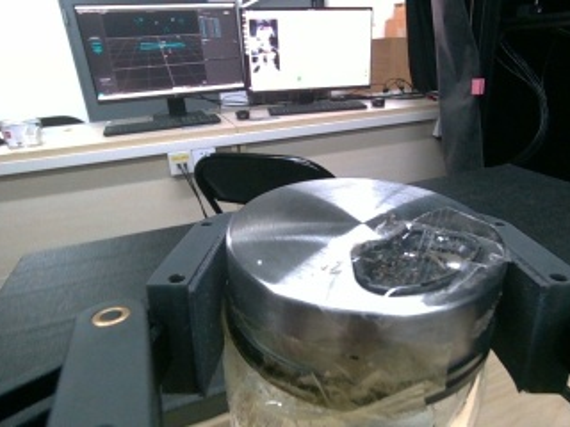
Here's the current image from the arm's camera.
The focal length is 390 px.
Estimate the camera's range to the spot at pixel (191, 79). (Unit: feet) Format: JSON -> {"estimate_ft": 5.4}
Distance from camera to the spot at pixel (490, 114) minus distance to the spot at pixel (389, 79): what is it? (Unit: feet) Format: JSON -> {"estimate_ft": -2.3}
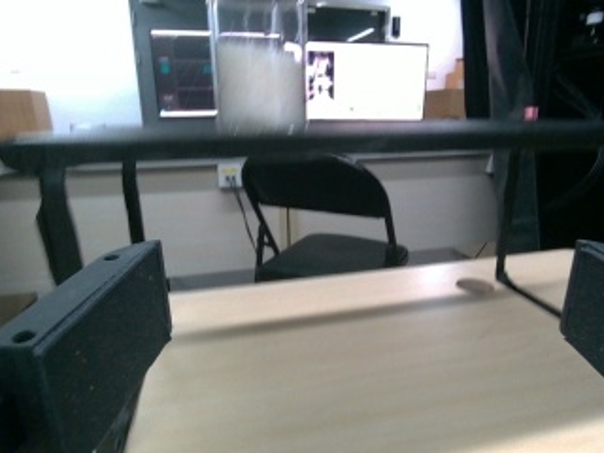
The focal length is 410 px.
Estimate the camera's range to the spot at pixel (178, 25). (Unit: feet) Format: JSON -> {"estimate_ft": 10.1}
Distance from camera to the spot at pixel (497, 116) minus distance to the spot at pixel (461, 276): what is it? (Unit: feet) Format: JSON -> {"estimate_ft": 3.0}
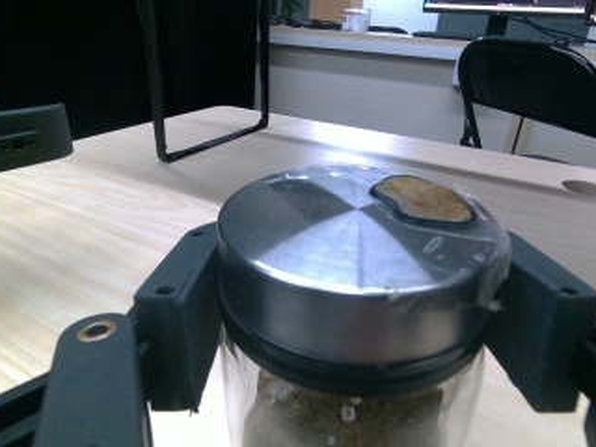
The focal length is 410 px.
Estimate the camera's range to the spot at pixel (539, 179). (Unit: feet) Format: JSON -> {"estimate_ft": 1.5}
